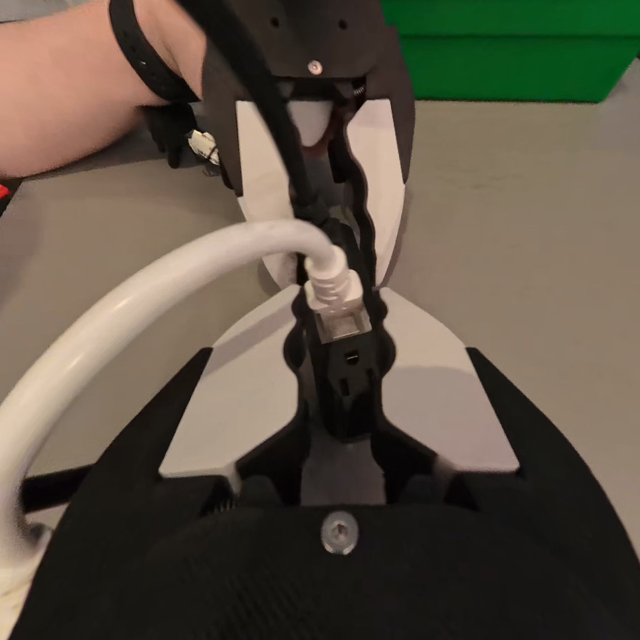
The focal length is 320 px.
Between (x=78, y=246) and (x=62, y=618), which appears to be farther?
(x=78, y=246)

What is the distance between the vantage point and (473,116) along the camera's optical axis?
10.69 inches

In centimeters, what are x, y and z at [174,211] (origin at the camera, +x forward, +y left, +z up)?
(25.0, 10.8, 8.3)

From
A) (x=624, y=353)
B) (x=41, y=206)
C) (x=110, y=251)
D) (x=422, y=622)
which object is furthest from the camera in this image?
(x=41, y=206)

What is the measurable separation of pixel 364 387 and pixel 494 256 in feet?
0.425

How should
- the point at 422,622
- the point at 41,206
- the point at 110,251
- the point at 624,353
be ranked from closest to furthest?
1. the point at 422,622
2. the point at 624,353
3. the point at 110,251
4. the point at 41,206

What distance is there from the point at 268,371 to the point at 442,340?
0.168 feet

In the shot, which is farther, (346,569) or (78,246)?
(78,246)

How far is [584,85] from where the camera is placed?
25.2 cm

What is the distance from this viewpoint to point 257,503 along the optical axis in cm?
5.9

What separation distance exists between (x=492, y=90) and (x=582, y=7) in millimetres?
73

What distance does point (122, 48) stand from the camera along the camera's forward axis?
208 mm

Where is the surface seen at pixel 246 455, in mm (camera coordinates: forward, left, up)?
(68, 14, -27)

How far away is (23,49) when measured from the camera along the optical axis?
222 mm

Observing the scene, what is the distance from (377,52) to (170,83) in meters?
0.152

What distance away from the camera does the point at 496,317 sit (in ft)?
0.591

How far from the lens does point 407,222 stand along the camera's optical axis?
22.1 centimetres

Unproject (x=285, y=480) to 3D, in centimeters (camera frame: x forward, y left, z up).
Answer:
(15.1, 1.4, -7.2)

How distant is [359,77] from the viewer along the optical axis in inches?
5.81

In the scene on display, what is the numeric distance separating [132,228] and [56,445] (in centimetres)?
14.7

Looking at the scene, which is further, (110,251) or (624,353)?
(110,251)

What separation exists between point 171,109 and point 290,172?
8.41 inches

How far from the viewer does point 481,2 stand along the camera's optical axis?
0.703 ft
